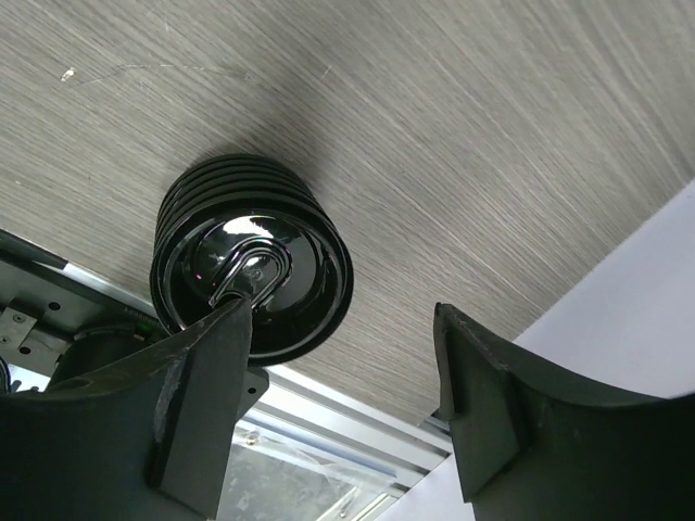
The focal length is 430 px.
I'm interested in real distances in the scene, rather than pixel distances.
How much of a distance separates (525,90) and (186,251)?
0.213 m

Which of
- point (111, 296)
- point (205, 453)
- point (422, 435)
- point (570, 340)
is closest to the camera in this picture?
point (205, 453)

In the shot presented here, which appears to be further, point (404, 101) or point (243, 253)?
point (404, 101)

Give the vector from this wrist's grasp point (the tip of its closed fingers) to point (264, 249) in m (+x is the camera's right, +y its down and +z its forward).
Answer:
(-0.037, -0.023, 0.052)

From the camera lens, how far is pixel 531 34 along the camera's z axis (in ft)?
0.780

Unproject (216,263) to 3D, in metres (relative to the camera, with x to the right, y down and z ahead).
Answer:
(-0.063, 0.001, 0.202)

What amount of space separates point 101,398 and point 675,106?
1.169 feet

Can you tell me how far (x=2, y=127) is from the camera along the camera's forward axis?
20.9 cm

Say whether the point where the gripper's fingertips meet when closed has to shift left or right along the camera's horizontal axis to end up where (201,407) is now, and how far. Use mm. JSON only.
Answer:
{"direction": "left", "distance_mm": 32}

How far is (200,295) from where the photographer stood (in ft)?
0.684

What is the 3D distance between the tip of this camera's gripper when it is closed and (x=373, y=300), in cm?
16.1

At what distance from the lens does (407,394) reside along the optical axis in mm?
367

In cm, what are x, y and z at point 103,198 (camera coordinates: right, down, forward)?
(-13.7, -3.5, 23.6)

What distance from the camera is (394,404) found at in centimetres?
37.0

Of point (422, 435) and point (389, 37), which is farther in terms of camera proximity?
point (422, 435)

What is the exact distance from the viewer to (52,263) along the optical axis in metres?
0.249

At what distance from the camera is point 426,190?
0.273 metres

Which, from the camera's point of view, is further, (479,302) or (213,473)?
(479,302)

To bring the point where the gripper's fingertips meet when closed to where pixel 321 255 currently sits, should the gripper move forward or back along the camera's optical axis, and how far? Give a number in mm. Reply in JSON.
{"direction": "forward", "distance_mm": 54}

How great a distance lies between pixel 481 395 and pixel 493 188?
21.3 cm

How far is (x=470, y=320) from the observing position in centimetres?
12.1

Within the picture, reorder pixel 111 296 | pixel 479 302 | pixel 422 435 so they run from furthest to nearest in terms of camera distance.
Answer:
pixel 422 435, pixel 479 302, pixel 111 296

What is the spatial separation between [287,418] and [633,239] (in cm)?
31.3

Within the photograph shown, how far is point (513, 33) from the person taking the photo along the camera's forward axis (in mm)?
235

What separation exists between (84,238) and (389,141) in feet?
0.612

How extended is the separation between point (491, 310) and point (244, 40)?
0.843ft

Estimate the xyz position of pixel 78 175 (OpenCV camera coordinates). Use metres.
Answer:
(-0.146, -0.046, 0.227)
